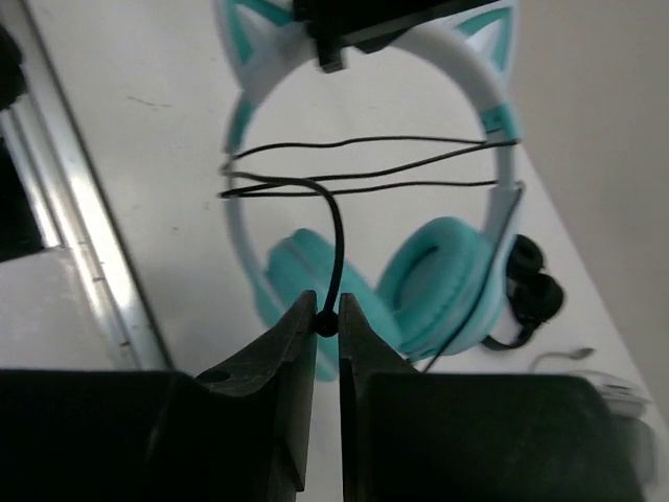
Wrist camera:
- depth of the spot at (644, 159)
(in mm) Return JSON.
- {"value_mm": 622}
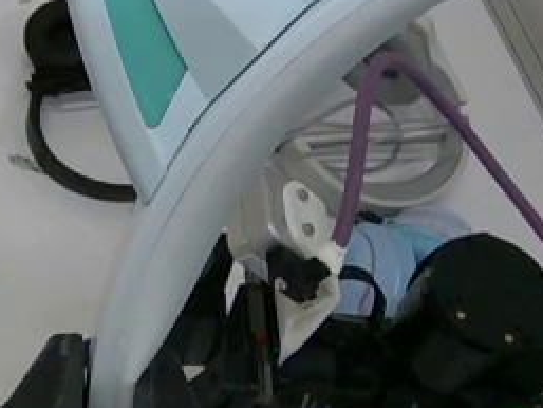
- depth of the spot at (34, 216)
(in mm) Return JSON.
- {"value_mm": 615}
